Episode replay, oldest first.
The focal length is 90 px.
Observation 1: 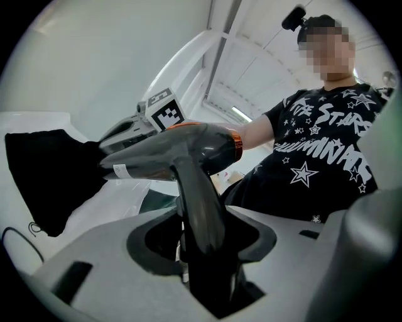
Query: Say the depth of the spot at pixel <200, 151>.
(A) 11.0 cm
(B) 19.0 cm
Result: A
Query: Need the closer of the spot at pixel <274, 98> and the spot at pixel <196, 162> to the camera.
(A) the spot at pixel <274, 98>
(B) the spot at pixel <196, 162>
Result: B
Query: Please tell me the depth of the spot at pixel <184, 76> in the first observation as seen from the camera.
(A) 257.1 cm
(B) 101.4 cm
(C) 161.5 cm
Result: B
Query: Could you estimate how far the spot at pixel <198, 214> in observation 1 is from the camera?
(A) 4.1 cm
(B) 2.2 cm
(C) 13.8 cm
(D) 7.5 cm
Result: D
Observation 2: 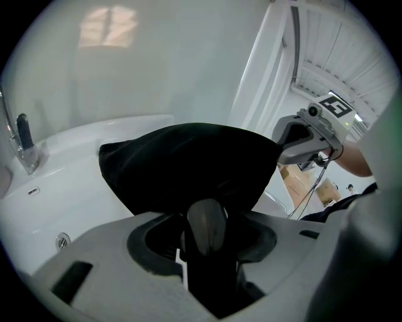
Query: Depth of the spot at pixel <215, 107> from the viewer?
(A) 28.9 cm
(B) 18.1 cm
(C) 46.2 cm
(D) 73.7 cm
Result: D
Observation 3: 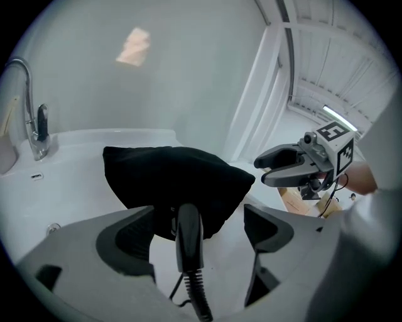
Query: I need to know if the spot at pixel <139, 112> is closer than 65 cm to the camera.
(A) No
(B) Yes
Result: B
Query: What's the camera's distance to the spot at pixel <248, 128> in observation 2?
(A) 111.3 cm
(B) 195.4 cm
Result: A
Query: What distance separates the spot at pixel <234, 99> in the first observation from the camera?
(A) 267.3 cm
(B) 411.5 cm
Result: A
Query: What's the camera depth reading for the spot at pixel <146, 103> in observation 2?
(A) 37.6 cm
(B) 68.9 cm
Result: A
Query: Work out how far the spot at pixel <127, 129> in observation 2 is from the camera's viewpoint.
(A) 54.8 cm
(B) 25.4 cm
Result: B
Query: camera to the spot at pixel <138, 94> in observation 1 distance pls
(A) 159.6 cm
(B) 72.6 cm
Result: B
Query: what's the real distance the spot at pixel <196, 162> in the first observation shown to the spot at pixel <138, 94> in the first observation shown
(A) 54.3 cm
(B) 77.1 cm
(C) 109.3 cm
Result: C
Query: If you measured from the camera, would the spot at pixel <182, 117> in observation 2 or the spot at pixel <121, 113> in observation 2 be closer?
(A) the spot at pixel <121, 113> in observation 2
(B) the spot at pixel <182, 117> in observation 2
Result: A
